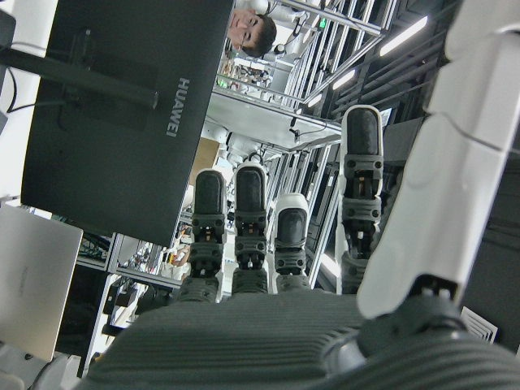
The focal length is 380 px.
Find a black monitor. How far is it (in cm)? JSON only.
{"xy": [109, 160], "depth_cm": 72.1}
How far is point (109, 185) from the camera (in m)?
0.728
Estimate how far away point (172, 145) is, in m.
0.712
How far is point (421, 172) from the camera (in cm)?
8.7
